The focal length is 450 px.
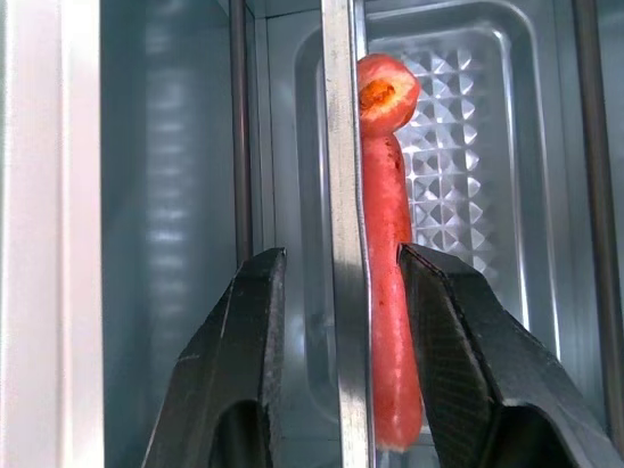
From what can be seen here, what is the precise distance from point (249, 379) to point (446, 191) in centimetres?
25.9

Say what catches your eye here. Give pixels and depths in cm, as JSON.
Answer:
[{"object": "sausage tray", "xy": [462, 133], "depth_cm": 29.7}]

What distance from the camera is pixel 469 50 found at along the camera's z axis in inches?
11.64

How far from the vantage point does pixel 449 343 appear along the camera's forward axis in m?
0.071

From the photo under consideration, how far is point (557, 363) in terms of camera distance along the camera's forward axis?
64 mm

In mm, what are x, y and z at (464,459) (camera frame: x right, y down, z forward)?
(22, 33, 67)

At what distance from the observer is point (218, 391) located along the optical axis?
6.0 centimetres

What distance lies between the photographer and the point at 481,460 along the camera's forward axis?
6.3 cm

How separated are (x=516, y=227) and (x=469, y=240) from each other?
0.030m

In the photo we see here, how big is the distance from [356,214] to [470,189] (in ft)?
0.749

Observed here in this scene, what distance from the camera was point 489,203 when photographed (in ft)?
0.964

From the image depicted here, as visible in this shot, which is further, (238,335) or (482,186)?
(482,186)

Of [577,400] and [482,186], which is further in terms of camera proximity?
[482,186]

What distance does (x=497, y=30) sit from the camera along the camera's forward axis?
0.955 ft

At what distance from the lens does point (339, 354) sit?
0.092 metres

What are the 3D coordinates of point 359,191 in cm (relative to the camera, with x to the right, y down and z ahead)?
(0.9, -0.8, 9.0)

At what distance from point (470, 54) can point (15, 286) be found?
0.298 metres

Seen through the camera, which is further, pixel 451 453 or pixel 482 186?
pixel 482 186
